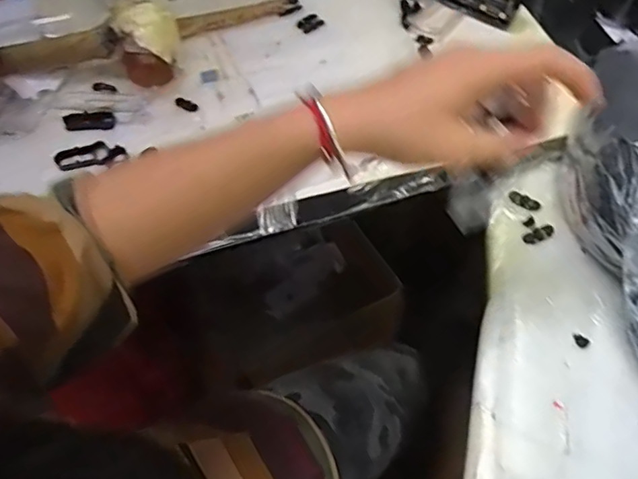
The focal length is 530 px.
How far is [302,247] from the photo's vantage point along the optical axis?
4.189ft

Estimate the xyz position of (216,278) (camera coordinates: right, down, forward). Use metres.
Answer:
(-0.246, 0.093, 1.279)

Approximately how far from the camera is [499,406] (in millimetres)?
395

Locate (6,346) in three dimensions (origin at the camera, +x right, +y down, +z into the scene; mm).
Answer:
(-157, 54, 268)

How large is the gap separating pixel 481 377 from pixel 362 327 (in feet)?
1.953

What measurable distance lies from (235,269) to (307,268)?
171mm

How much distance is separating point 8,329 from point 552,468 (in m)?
0.354

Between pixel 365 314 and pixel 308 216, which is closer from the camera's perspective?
pixel 308 216

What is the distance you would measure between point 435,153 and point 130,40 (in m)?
0.384

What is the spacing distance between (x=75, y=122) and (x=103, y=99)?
3.8 centimetres

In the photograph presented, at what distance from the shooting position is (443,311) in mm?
1065

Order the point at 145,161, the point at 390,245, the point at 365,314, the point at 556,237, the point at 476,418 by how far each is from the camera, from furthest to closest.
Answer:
the point at 390,245 → the point at 365,314 → the point at 556,237 → the point at 476,418 → the point at 145,161

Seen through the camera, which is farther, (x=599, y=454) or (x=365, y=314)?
(x=365, y=314)

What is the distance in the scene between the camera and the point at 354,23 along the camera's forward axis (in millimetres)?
647

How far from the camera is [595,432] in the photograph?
382 millimetres

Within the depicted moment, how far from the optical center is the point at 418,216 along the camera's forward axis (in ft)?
3.487

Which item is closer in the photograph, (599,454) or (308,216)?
(599,454)

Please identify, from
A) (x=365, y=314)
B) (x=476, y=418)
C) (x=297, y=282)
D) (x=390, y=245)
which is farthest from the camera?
(x=297, y=282)

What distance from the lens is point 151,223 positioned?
1.136 feet

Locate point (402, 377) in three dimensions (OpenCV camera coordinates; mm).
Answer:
(108, 178, 687)

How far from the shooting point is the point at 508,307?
0.434 metres

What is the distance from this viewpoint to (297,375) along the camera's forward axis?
678 mm

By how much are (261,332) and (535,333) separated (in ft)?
2.840
